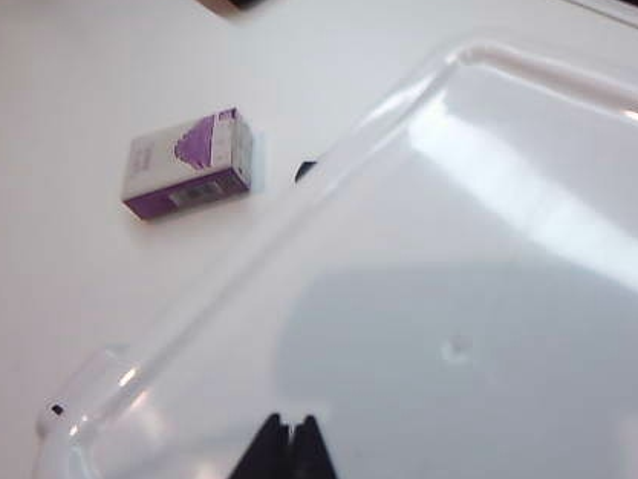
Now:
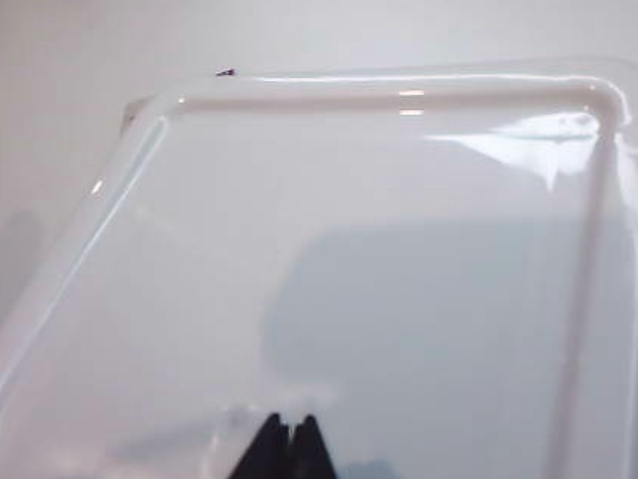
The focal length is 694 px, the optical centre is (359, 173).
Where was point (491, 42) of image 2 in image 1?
[477, 88]
